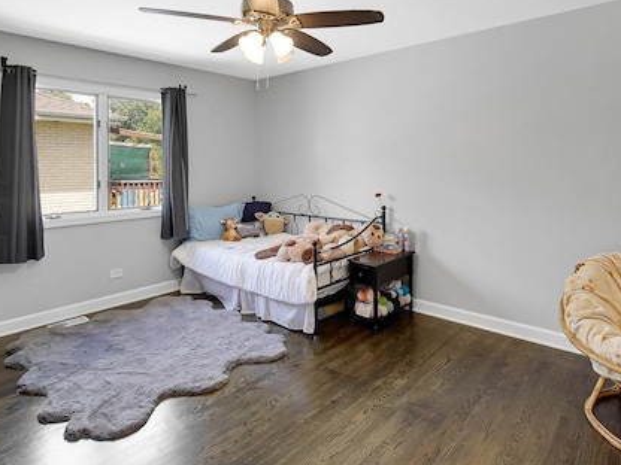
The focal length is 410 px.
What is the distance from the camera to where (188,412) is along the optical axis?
8.31 ft

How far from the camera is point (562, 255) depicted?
312cm

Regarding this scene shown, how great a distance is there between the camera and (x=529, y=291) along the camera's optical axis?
331 cm

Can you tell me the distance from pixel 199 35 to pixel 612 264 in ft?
11.7

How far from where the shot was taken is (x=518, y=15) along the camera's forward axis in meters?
2.98

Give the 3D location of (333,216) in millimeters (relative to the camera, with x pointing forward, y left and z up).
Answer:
(4742, -285, 193)

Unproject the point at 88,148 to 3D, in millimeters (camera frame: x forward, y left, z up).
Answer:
(4236, 2212, 861)

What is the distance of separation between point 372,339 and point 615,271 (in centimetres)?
186

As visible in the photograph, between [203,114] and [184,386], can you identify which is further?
[203,114]

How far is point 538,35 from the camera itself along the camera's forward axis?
3054 millimetres

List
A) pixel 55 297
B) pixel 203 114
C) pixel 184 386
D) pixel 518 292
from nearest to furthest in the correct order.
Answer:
pixel 184 386
pixel 518 292
pixel 55 297
pixel 203 114

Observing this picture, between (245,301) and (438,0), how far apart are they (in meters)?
3.12

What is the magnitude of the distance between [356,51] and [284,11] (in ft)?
6.03

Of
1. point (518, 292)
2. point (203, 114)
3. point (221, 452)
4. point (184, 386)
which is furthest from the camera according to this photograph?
point (203, 114)

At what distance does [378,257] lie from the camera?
12.6 feet

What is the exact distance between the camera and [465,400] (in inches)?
100

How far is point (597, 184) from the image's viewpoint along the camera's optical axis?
2904 mm

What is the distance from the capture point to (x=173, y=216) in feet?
15.2

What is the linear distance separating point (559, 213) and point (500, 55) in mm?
1401

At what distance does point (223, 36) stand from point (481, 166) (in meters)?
2.54

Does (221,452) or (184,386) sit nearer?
(221,452)

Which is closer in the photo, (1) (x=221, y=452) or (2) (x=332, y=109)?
(1) (x=221, y=452)

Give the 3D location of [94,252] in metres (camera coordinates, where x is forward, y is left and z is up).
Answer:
(4.27, 2.14, -0.19)
